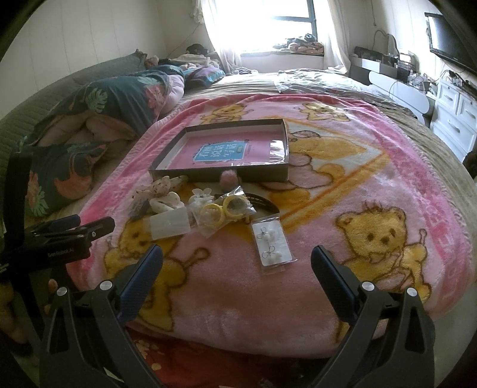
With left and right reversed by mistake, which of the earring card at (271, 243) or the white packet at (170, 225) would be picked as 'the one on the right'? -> The white packet.
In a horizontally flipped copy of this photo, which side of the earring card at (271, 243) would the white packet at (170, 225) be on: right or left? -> Right.
